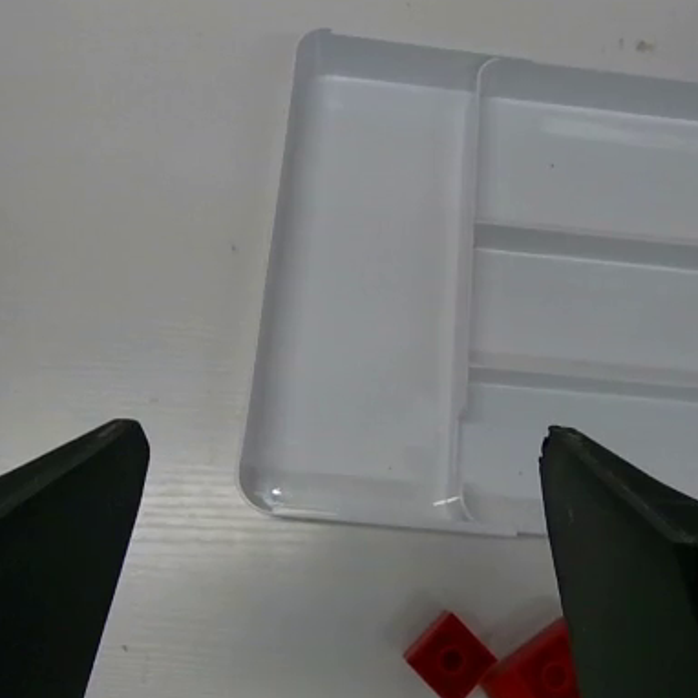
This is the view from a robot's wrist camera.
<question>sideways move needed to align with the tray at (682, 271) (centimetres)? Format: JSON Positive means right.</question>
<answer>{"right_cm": 19.1}</answer>
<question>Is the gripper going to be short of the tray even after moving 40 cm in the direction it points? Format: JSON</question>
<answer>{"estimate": false}</answer>
